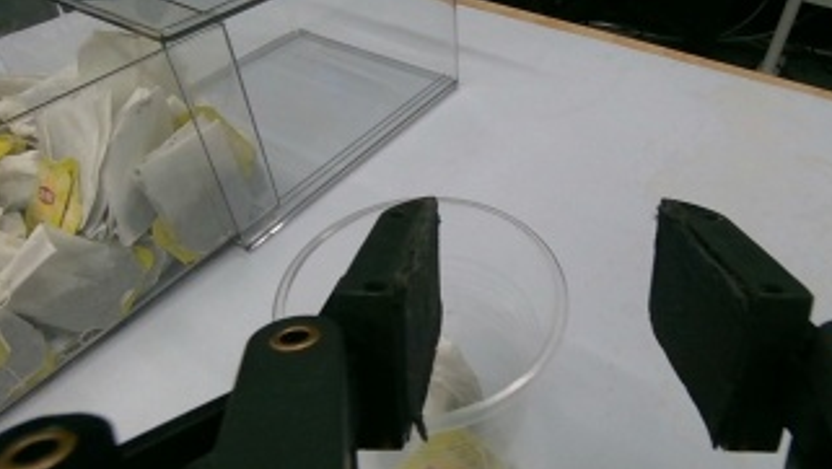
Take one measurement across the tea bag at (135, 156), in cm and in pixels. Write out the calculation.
True span ≈ 6.1 cm
Edge pixels: (118, 240), (150, 88)
Span in the image = √((150 − 118)² + (240 − 88)²) = 155 px
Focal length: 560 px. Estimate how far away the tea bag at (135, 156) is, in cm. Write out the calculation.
Distance from the camera = focal length × true span / span in the image = 560 × 6.1 / 155 = 22.0 cm
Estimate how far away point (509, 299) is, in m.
0.17
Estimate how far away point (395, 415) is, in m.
0.08
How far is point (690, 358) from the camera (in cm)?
9.0
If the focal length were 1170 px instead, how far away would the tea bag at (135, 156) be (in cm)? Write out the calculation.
Distance from the camera = focal length × true span / span in the image = 1170 × 6.1 / 155 = 46.0 cm
